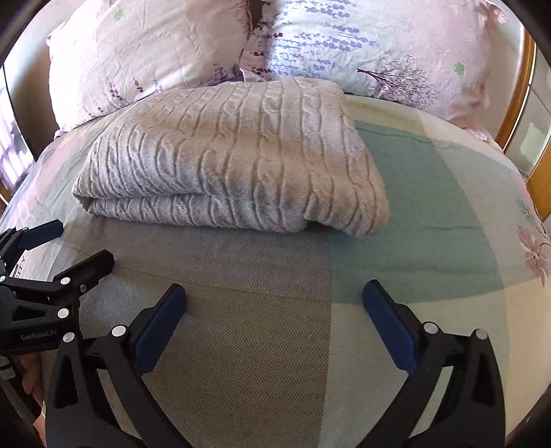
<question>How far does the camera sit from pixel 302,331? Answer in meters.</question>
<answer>That's 0.101 meters.</answer>
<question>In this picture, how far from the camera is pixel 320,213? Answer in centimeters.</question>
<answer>9.9 centimeters.</answer>
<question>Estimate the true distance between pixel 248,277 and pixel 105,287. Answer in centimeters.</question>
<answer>My estimate is 10.7 centimeters.</answer>
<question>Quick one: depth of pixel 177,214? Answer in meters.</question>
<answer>Pixel 177,214 sits about 0.128 meters away.</answer>
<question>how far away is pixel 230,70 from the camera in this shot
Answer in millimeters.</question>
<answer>Somewhere near 256 millimeters.</answer>
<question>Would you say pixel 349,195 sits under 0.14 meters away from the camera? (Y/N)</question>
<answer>Y.</answer>
